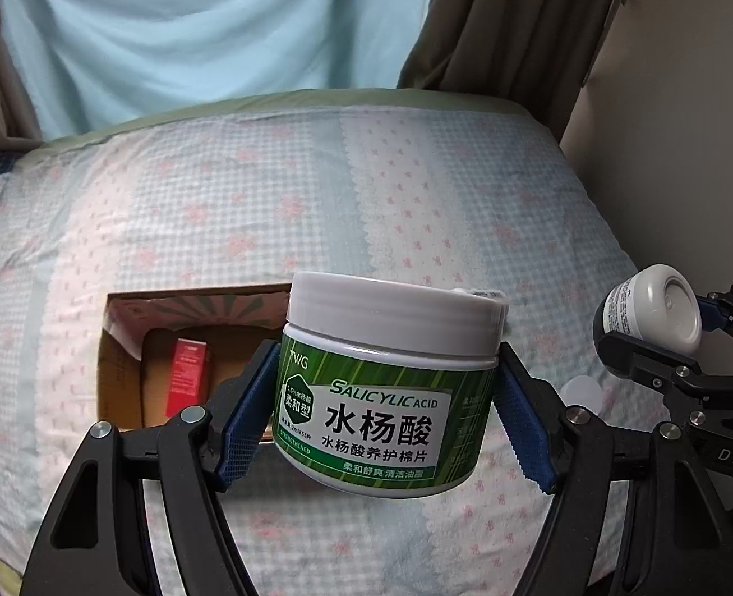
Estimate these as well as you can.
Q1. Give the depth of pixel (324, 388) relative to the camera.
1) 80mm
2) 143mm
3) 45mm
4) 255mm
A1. 1

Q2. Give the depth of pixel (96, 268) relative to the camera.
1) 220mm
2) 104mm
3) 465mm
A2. 3

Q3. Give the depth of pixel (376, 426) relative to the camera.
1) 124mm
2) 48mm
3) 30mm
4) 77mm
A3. 4

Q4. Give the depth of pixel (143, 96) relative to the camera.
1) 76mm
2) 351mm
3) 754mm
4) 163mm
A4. 3

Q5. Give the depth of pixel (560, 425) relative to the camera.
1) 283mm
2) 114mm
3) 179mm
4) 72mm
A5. 4

